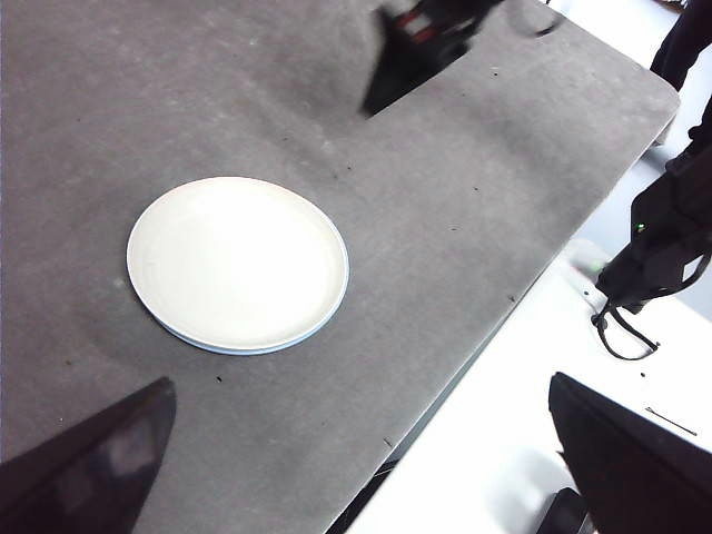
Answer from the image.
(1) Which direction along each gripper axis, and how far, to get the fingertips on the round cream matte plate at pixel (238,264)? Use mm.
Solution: The gripper should go 129 millimetres left, 105 millimetres down and 376 millimetres forward.
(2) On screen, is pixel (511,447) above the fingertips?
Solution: No.
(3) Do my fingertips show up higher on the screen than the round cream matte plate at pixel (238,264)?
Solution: No.
